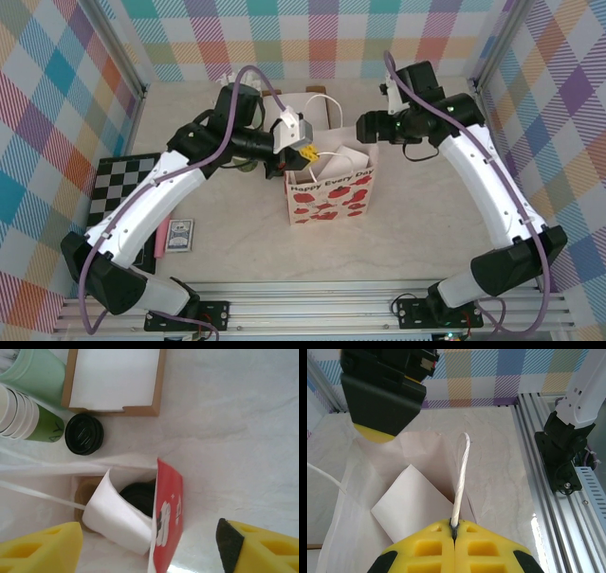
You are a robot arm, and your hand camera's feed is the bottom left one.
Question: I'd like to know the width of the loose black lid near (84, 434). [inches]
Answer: About 3.5 in

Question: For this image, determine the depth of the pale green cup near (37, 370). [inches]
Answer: About 13.4 in

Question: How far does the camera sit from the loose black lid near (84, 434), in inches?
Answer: About 16.1 in

